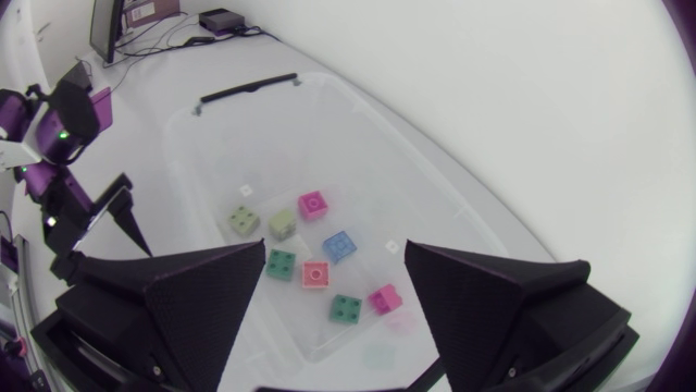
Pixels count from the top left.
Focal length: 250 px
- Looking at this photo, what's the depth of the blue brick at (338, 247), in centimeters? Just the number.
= 30.7
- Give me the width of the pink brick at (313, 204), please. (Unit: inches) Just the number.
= 1.5
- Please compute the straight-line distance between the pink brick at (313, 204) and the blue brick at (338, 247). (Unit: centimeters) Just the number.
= 7.3
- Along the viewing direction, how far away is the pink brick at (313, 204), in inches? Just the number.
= 13.5
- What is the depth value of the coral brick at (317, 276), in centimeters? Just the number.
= 28.1
